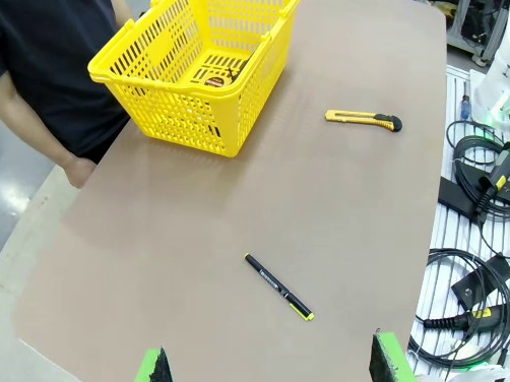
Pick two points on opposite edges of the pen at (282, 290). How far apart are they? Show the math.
Real size: about 13.2 cm
Edge pixels: (247, 254), (311, 319)
Size in the image = sqrt((311 - 247)^2 + (319 - 254)^2) = 91 px
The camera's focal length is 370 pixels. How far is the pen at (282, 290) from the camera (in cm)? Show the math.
Distance from the camera = focal length * real size / size in the image = 370 * 13.2 / 91 = 53.7 cm
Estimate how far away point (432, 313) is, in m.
0.621
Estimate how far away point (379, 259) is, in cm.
52.5
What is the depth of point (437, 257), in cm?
65.3
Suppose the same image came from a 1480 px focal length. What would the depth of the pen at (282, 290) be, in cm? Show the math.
Distance from the camera = focal length * real size / size in the image = 1480 * 13.2 / 91 = 214.7 cm
